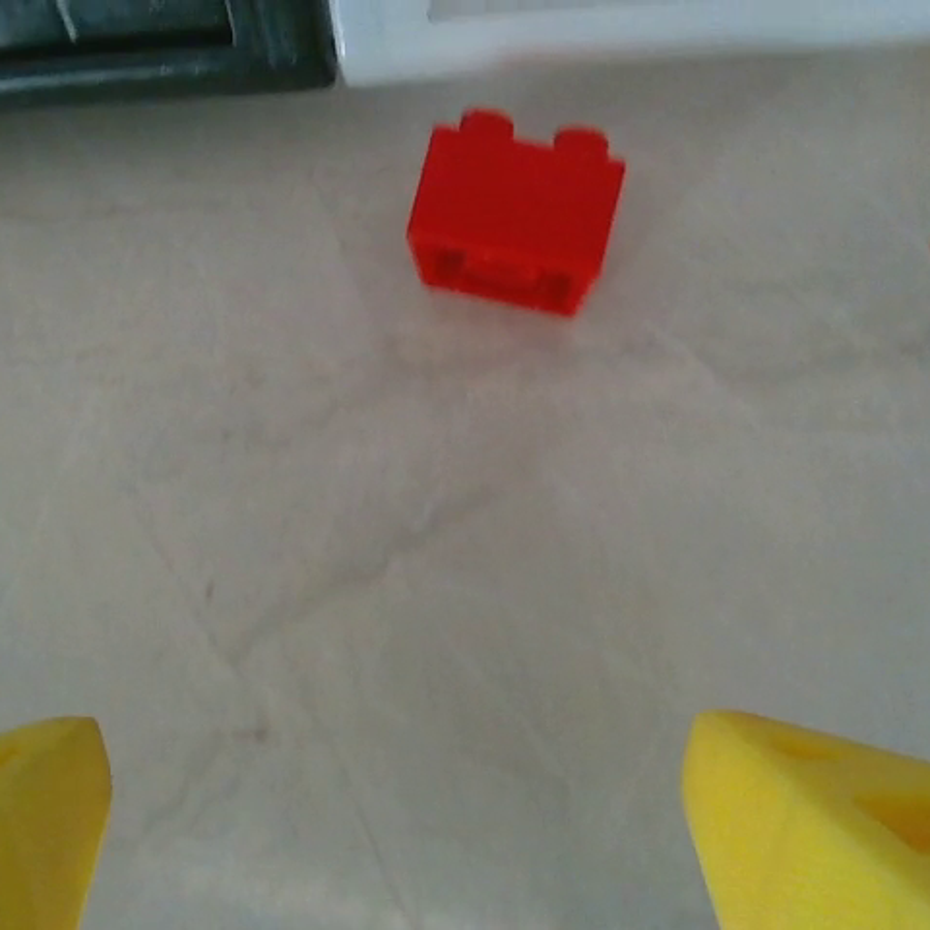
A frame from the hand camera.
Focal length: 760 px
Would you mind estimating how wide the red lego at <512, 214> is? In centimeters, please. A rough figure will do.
3
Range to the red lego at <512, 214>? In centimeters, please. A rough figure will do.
12
